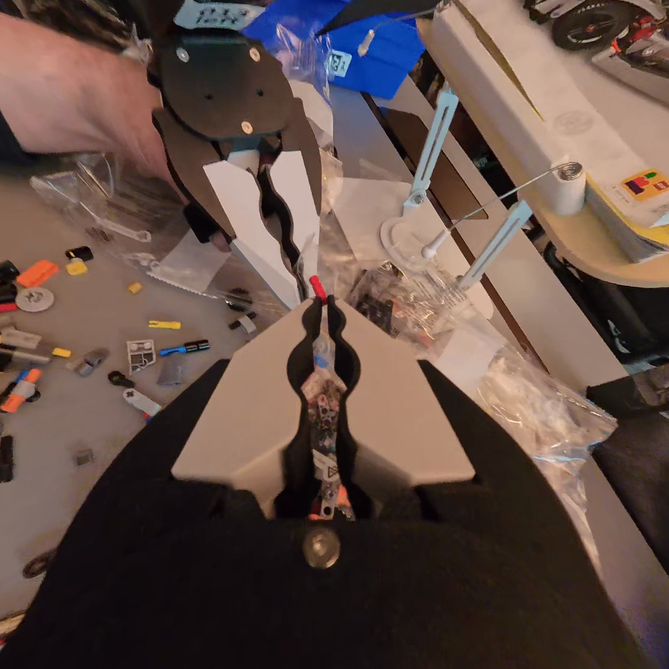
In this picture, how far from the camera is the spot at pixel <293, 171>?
191 millimetres from the camera.

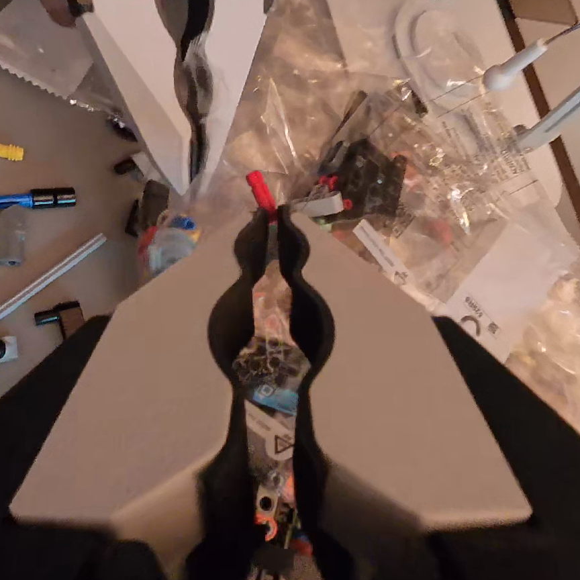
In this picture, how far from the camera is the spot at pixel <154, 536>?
67 millimetres from the camera.

